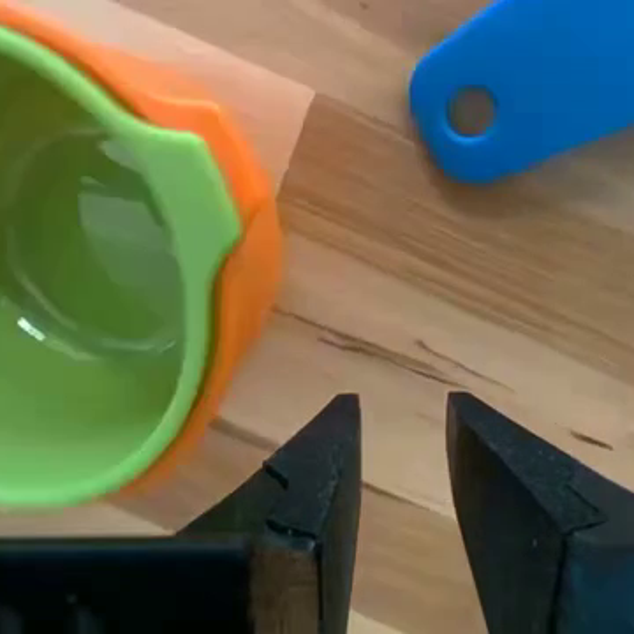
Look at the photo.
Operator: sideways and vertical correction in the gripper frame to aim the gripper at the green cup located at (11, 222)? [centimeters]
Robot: Move 9.2 cm left and 3.0 cm up.
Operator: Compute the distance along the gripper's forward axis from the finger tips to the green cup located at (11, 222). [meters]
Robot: 0.037 m from the fingertips.
